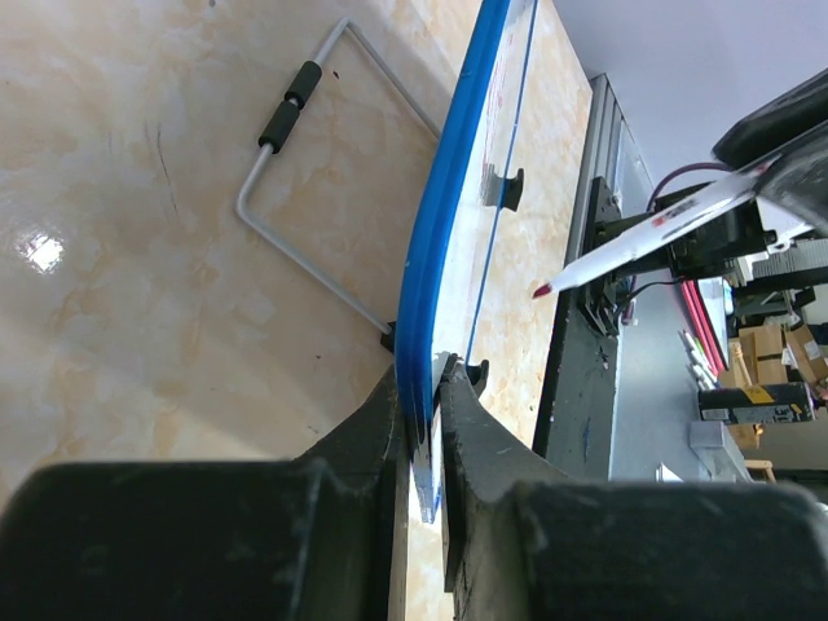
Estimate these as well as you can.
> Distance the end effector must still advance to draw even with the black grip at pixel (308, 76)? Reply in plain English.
Approximately 0.170m.
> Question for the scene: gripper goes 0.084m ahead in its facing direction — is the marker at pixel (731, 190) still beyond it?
No
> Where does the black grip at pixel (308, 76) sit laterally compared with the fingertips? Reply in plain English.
0.059m left, more or less.
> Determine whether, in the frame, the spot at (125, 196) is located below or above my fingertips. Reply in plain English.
In the frame, the spot at (125, 196) is above the fingertips.
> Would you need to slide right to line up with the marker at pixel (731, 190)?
Yes
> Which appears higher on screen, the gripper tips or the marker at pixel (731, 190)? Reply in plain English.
In the image, the marker at pixel (731, 190) appears higher than the gripper tips.
